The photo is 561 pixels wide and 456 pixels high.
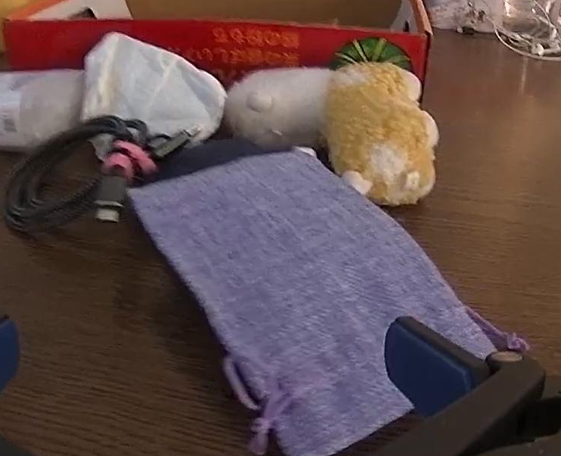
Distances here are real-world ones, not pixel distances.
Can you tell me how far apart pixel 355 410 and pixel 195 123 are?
0.20m

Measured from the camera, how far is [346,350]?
19.0 centimetres

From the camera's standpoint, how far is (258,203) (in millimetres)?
242

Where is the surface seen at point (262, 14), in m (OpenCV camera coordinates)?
(-0.015, -0.228, 0.575)

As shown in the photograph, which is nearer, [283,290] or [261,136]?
[283,290]

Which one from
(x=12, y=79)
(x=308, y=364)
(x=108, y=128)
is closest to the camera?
(x=308, y=364)

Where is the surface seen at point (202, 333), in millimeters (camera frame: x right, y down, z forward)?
(-31, 43, 223)

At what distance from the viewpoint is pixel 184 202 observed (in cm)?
24.2

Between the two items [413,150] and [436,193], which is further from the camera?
[436,193]

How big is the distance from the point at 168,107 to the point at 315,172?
0.354 ft

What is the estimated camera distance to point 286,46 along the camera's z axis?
1.206 ft

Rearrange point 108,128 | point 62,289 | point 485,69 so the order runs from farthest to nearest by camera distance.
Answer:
point 485,69
point 108,128
point 62,289

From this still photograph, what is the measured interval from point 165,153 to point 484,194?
7.36 inches

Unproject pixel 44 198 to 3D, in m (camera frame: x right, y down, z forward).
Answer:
(-0.135, -0.016, 0.302)

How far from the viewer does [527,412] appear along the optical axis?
0.08 metres

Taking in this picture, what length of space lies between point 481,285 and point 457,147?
0.495ft

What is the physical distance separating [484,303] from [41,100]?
0.28 metres

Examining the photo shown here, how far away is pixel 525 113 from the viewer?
1.443 ft

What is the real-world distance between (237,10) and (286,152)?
356 millimetres

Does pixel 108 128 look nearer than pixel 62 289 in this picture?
No

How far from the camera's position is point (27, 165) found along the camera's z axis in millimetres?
309

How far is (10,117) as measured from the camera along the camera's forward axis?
321 mm

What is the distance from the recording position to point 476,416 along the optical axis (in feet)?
0.24
